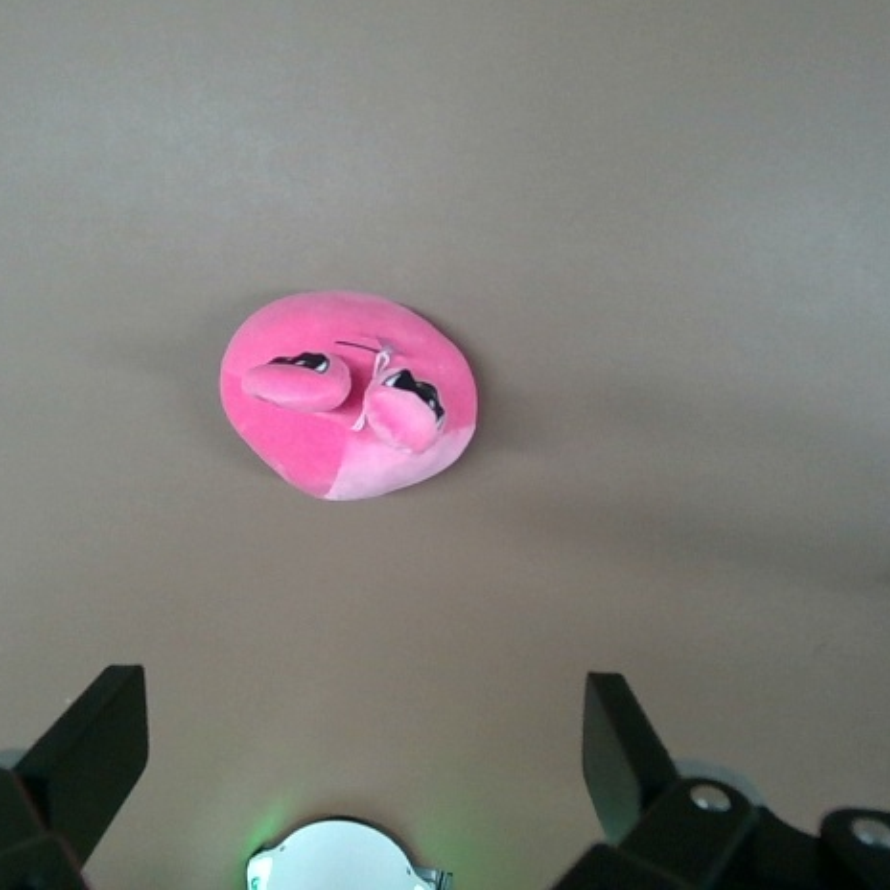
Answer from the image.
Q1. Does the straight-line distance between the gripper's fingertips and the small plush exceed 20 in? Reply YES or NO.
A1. NO.

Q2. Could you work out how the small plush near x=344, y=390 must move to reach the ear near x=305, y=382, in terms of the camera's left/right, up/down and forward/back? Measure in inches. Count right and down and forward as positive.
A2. -0.8, -0.1, -0.5

